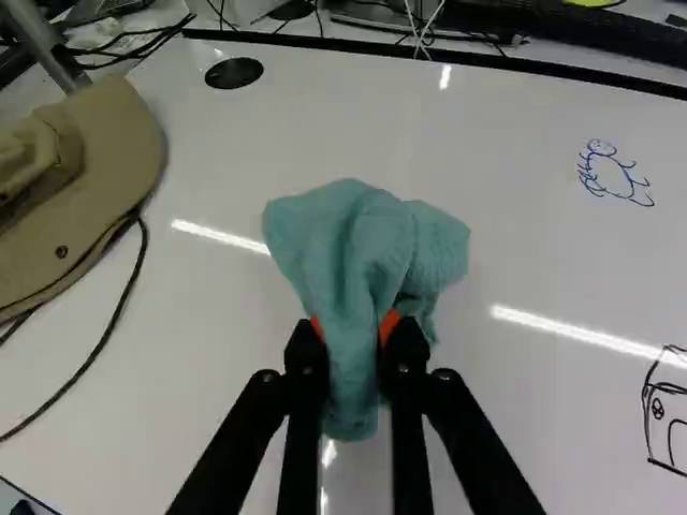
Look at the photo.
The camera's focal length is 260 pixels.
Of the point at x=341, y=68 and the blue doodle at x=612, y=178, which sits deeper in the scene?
point at x=341, y=68

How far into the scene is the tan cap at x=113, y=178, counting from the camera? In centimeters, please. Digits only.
26.4

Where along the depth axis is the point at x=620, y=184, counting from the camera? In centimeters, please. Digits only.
26.5

